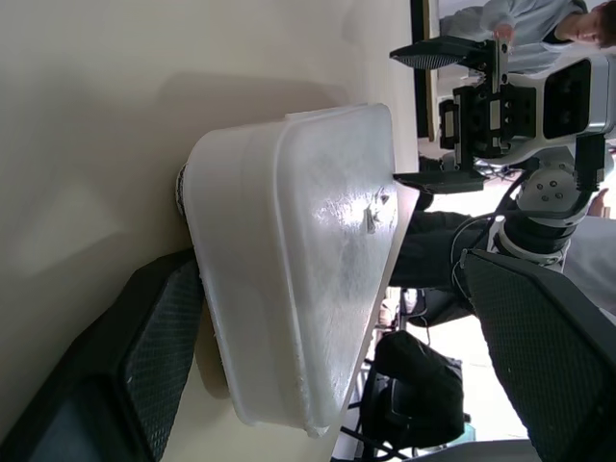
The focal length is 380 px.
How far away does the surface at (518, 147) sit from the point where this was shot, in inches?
around 10.2 in
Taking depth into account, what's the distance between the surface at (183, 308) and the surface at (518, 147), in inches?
around 10.2 in
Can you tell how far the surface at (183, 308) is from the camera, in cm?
around 7.7 cm
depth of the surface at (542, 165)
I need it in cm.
around 33.2 cm
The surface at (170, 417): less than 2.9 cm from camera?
no
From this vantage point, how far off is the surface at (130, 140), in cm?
around 8.2 cm
